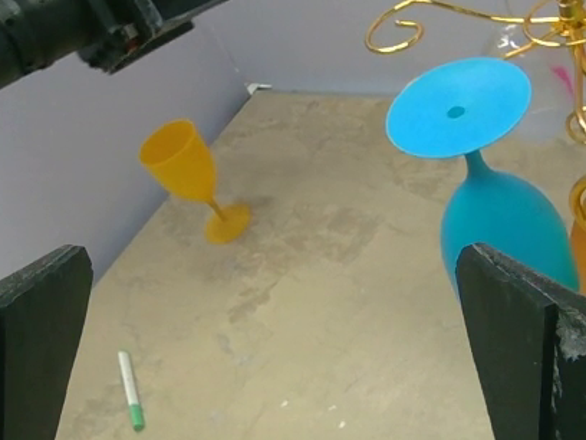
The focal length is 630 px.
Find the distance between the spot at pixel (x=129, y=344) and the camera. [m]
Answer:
Approx. 0.817 m
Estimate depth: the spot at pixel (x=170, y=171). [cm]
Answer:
Approx. 78.1 cm
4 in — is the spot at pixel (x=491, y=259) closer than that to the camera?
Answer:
No
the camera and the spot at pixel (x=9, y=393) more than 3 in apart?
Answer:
Yes
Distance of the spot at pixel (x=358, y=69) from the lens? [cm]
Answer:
Approx. 96.1 cm
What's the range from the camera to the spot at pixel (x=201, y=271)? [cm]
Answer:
Approx. 85.4 cm
